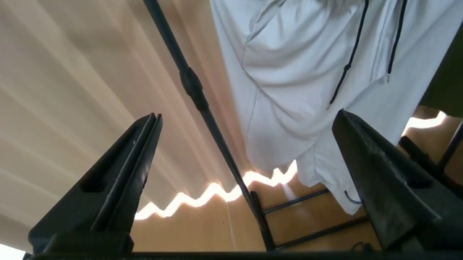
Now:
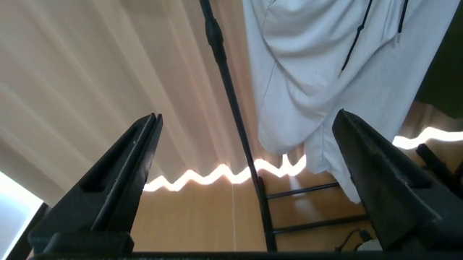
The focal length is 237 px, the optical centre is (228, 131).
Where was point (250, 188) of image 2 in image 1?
[245, 205]
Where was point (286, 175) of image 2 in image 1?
[279, 184]
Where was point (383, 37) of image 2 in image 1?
[372, 77]
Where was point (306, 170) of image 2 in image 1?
[298, 177]
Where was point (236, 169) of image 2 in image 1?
[228, 186]
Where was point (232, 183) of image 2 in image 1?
[226, 201]
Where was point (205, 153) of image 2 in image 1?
[193, 175]
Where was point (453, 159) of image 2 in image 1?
[435, 149]
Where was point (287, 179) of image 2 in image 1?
[281, 188]
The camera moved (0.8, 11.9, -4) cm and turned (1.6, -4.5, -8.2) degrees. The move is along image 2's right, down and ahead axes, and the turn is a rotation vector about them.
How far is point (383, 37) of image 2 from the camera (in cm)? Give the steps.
Same point in image 1: (372, 77)
Lens distortion: small
With the camera's turn undone = (372, 77) rotated by (-1.6, 4.5, 8.2) degrees = (404, 105)
Disparity in y = 105 - 37 = 68 px
Pixels from centre = 105 - 131 = -26 px
Depth = (focal length · move down - pixels from centre · move ahead) / disparity = (237 · 11.9 - (-26) · (-4)) / 68 = (2820.3 - 104) / 68 = 2716.3 / 68 = 39.9 cm
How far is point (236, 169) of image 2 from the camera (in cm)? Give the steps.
Same point in image 1: (228, 186)
Lens distortion: small
With the camera's turn undone = (228, 186) rotated by (-1.6, 4.5, 8.2) degrees = (238, 194)
Disparity in y = 194 - 169 = 25 px
Pixels from centre = 194 - 131 = 63 px
Depth = (focal length · move down - pixels from centre · move ahead) / disparity = (237 · 11.9 - 63 · (-4)) / 25 = (2820.3 - (-252)) / 25 = 3072.3 / 25 = 122.9 cm
